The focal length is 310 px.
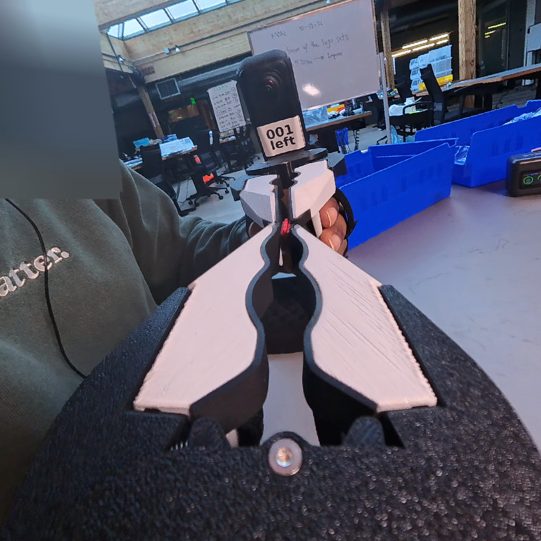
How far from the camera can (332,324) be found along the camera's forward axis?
8.2 centimetres

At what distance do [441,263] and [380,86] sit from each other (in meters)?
2.441

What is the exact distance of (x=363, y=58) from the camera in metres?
2.177

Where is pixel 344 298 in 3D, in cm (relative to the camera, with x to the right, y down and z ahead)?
(2.3, 0.8, 9.1)

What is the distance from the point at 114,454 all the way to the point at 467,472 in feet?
0.204

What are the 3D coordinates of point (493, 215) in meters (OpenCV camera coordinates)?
(0.340, -0.084, 0.441)

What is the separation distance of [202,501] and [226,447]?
0.010 m

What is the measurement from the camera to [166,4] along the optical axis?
15.309 feet

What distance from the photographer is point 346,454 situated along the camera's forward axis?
0.173ft

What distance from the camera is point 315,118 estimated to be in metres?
2.903

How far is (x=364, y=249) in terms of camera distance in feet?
1.512

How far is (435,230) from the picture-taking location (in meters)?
0.449

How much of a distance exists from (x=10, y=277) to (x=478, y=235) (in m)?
0.497

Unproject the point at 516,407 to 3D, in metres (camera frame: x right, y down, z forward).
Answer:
(0.163, 0.090, 0.197)

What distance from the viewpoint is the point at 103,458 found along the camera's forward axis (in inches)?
2.30

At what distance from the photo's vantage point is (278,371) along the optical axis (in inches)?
11.39
